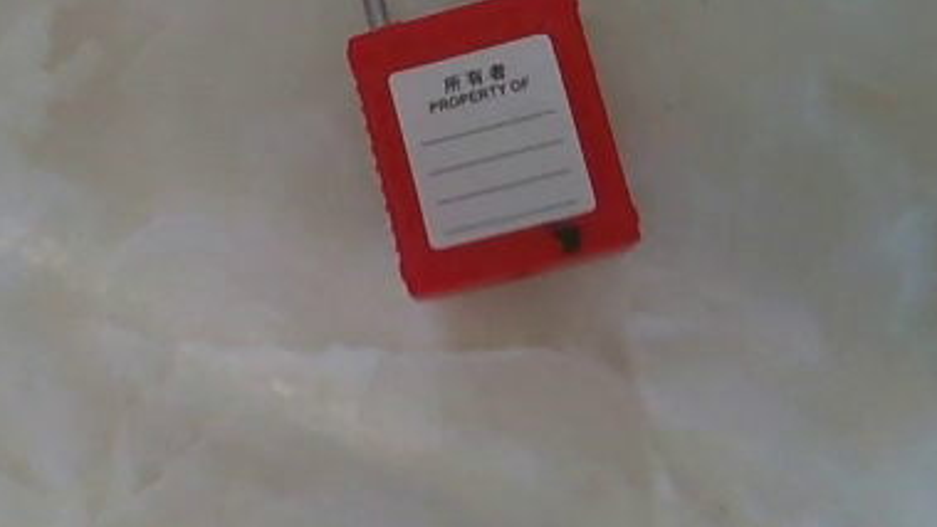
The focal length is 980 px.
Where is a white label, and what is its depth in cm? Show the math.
Position in the image: (483, 119)
Edges: (471, 56), (514, 231)
Apparent size = sqrt((514 - 471)^2 + (231 - 56)^2) = 180 px
Physical size ≈ 3.0 cm
Distance from the camera = focal length * physical size / apparent size = 980 * 3.0 / 180 = 16.3 cm
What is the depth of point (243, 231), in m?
0.183
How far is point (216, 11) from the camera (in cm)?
18.8
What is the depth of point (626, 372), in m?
0.170
